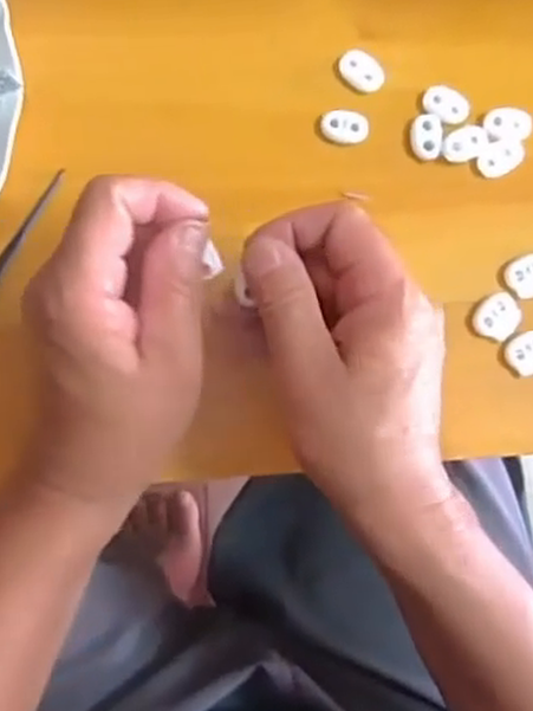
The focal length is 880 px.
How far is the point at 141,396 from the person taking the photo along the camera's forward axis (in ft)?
1.088

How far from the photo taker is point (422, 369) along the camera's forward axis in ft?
1.145

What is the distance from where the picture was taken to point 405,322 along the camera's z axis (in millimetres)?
343

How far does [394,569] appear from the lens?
13.38 inches

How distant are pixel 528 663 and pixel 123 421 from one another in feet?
0.576

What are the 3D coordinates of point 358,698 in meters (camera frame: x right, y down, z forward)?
(0.049, 0.185, 0.477)

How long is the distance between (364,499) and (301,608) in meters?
0.198

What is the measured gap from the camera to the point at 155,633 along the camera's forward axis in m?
0.513

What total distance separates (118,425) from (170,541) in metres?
0.545

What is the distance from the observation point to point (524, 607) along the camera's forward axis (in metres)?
0.336

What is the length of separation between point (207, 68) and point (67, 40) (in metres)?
0.072

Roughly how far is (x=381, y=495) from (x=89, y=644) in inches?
8.82

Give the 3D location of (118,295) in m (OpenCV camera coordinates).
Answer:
(-0.058, -0.023, 0.342)

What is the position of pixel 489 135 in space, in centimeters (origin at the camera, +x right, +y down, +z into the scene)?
(10.9, -10.8, 43.8)

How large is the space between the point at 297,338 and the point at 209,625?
0.257 metres

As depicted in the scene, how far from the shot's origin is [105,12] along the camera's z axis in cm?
44.2

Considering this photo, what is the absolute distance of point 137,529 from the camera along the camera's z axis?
0.872 meters

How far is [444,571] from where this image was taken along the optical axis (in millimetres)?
337
